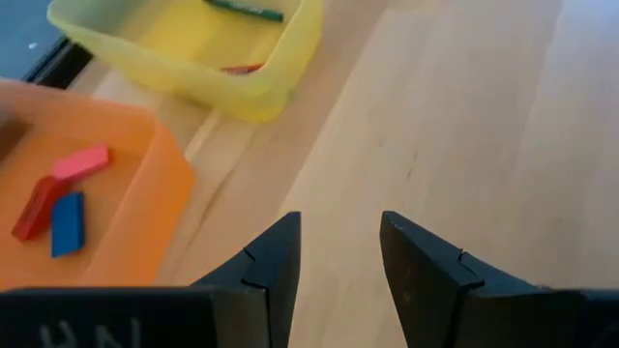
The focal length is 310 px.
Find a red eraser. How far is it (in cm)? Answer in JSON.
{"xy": [52, 188], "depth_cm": 24.4}
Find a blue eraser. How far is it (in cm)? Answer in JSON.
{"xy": [68, 212], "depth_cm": 23.9}
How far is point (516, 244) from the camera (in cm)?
20.7
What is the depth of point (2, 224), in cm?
24.6
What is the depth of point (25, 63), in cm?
29.7
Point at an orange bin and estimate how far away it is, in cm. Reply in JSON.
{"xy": [136, 192], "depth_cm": 18.3}
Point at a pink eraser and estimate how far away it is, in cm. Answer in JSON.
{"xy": [87, 160], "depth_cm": 25.3}
